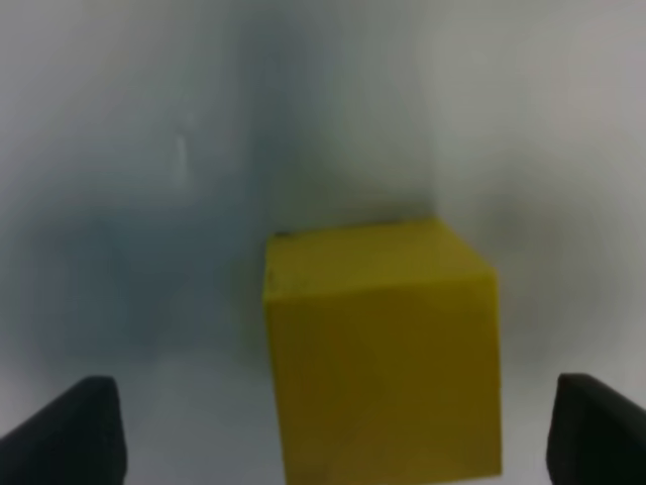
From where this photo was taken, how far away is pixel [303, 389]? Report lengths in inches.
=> I'd say 4.8 inches.
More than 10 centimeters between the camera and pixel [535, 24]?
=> yes
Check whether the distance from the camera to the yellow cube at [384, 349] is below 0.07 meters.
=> no
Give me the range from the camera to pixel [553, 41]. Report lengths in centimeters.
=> Around 15.2 centimeters.
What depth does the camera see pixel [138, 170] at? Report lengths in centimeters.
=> The camera is 15.4 centimeters from pixel [138, 170].
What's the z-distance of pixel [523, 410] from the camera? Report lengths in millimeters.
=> Somewhere near 177 millimeters.
